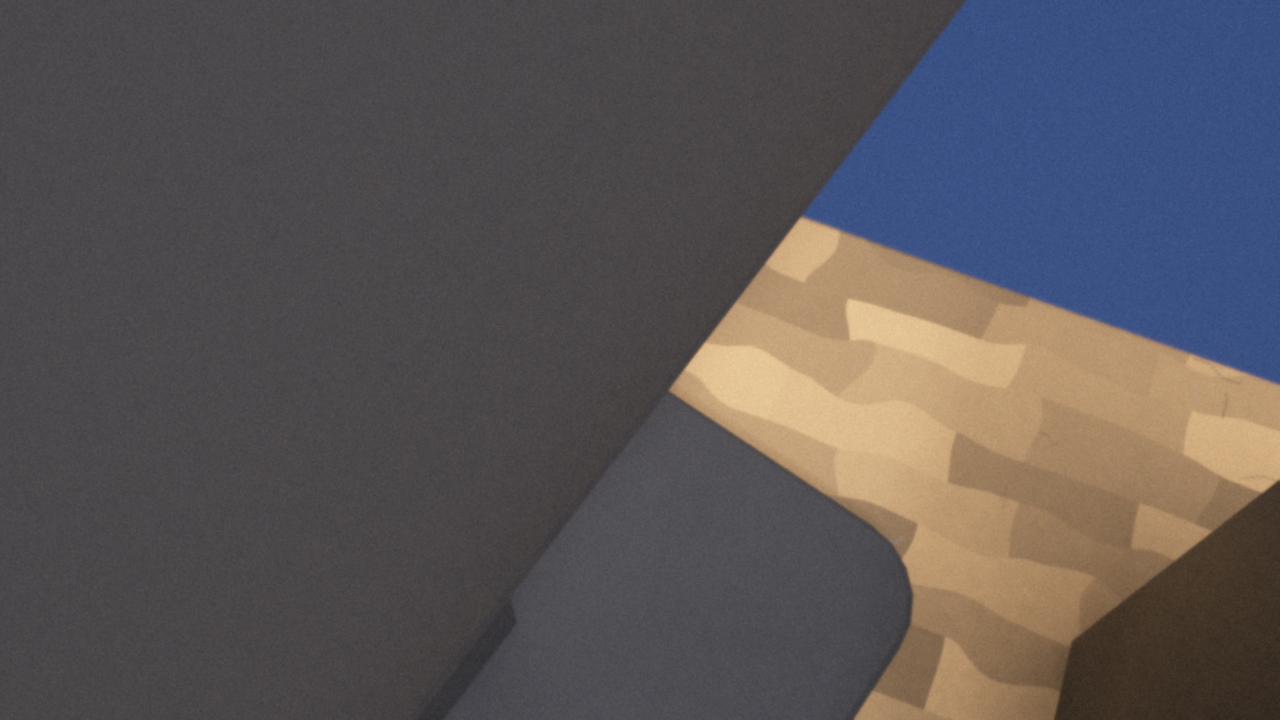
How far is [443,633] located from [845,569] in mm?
152

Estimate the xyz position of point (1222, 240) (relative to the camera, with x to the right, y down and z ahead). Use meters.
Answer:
(0.474, -0.097, 1.191)

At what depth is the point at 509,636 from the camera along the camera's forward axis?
15.97 inches

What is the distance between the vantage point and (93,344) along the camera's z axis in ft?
0.426

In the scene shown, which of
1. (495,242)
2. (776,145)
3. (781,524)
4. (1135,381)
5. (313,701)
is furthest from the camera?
(1135,381)

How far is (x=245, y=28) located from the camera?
12.3cm

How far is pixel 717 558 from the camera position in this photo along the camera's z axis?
16.34 inches

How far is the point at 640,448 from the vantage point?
42.8 cm

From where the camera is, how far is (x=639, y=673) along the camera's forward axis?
1.319 feet

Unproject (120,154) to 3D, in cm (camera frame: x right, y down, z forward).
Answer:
(-4.2, -1.7, 11.8)

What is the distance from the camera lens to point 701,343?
0.358 metres

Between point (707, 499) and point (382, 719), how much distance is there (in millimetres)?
149

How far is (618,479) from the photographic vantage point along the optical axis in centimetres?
42.4

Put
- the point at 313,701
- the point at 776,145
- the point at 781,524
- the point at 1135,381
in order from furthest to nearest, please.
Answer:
the point at 1135,381 > the point at 781,524 > the point at 776,145 > the point at 313,701

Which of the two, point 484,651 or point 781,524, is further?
point 781,524

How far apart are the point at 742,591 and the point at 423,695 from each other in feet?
0.403

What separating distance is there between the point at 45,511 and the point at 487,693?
272 mm

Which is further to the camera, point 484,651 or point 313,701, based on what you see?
point 484,651

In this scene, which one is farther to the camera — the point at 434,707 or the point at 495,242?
the point at 434,707

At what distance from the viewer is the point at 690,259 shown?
299 mm

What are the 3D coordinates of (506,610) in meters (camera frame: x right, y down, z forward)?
(-0.035, 0.066, 0.386)

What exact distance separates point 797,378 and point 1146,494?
109 millimetres

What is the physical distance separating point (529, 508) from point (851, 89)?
0.123 meters
